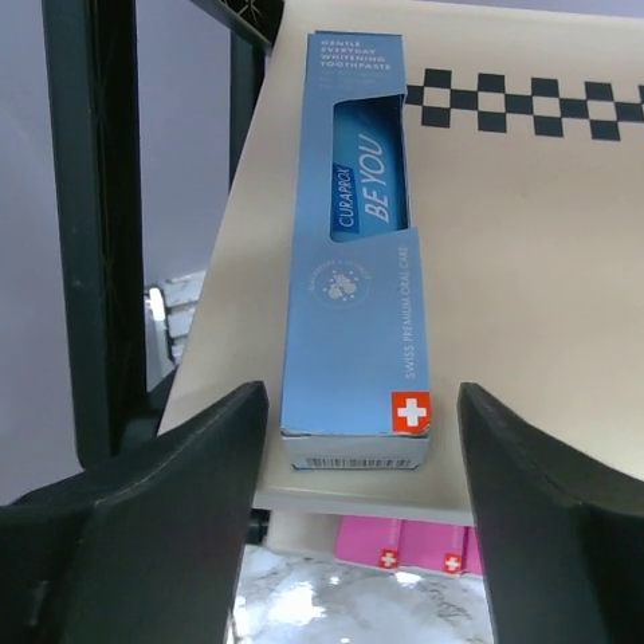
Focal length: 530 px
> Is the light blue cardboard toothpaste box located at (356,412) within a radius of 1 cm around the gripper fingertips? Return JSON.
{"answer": false}
